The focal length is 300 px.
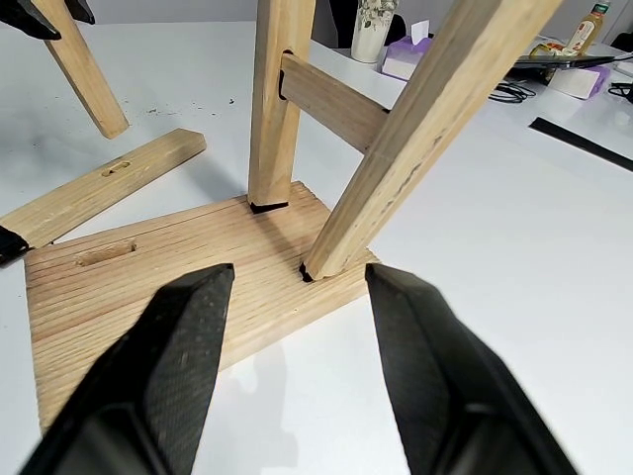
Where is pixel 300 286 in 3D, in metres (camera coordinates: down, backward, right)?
(0.022, -0.207, -0.008)

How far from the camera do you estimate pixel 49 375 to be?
152 millimetres

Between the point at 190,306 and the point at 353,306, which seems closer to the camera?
the point at 190,306

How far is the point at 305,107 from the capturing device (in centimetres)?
19.2

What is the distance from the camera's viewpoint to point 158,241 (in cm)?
22.1

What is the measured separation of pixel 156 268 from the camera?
205mm

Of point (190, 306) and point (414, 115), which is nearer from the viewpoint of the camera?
point (190, 306)

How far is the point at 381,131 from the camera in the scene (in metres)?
0.140

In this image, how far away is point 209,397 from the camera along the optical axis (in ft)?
0.270

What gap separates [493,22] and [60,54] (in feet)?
0.905

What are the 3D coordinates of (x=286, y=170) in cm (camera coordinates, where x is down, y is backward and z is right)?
(-6.9, -24.7, -2.1)

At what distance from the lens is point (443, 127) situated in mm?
128

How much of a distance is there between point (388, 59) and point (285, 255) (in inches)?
22.58

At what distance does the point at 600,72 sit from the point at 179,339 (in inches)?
37.39

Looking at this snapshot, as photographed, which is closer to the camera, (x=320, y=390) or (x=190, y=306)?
(x=190, y=306)

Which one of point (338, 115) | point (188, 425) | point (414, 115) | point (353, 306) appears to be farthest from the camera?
point (353, 306)

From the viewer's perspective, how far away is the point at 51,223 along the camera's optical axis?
235 millimetres

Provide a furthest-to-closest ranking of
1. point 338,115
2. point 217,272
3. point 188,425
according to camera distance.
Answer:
point 338,115 → point 217,272 → point 188,425

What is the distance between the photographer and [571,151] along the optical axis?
44.2 cm

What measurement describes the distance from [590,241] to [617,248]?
0.024 metres

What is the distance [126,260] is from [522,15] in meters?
0.240

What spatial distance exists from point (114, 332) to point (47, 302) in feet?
0.164

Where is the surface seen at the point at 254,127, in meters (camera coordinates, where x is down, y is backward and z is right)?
(-0.095, -0.225, -0.043)
